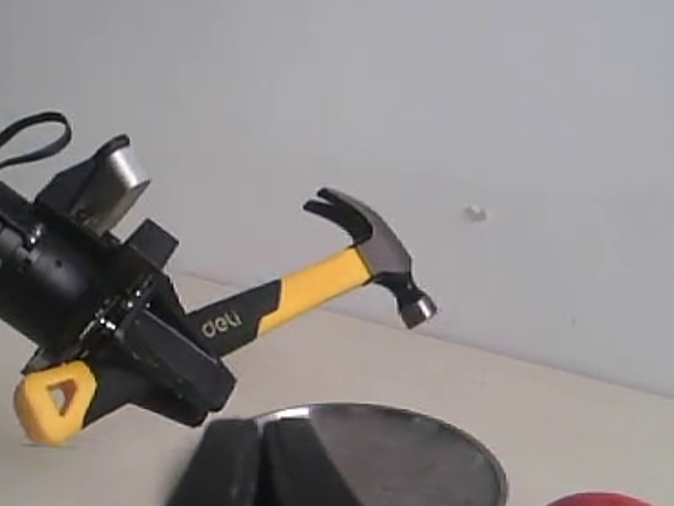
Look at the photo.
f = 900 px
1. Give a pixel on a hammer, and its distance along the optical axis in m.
<291, 296>, 0.458 m
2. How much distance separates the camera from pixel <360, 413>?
0.655 m
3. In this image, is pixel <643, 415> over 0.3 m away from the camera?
yes
